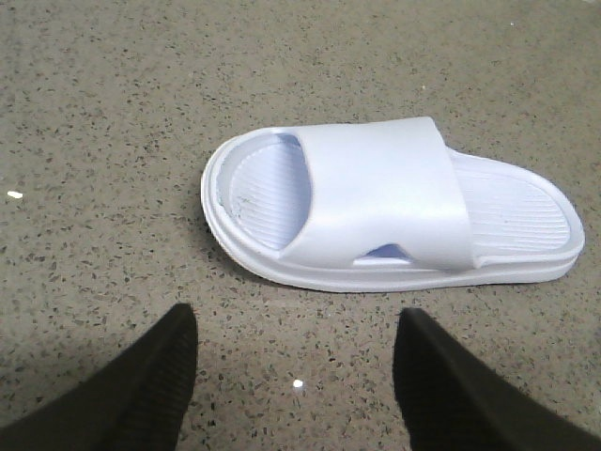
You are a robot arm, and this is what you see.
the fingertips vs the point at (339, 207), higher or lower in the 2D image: lower
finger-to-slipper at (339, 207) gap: 11 cm
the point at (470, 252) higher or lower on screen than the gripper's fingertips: higher
